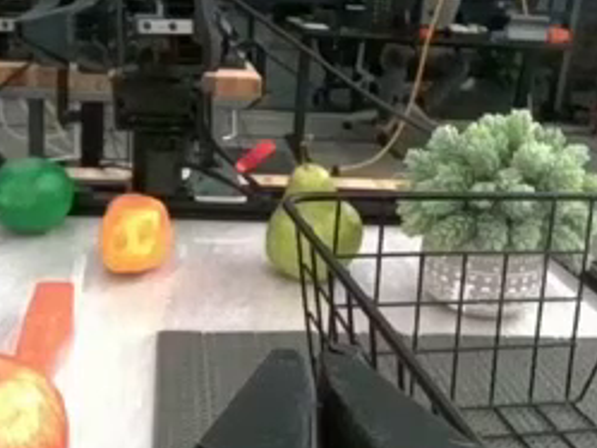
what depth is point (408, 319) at Point (408, 319) lies at roughly 57.9 cm from the camera.
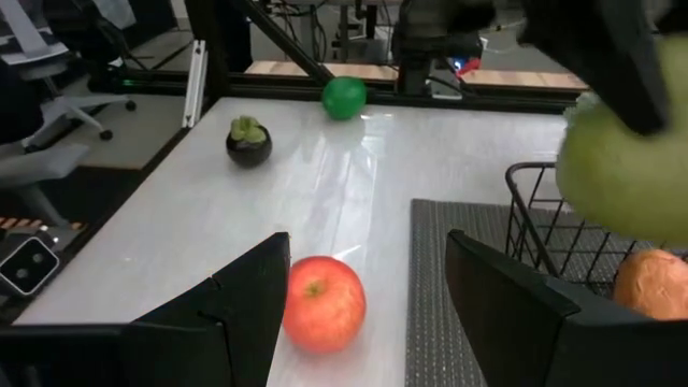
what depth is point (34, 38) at Point (34, 38) lies at roughly 195.5 cm from the camera.
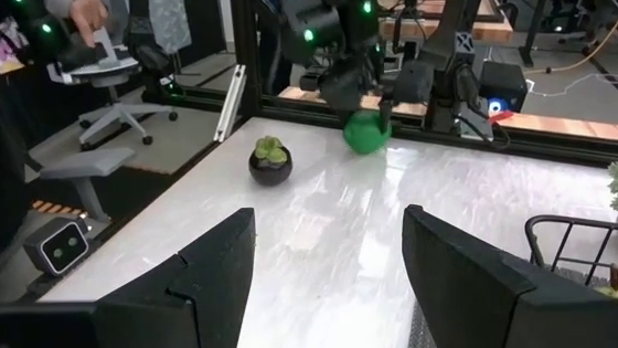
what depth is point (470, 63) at Point (470, 63) lies at roughly 54.7 cm from the camera.
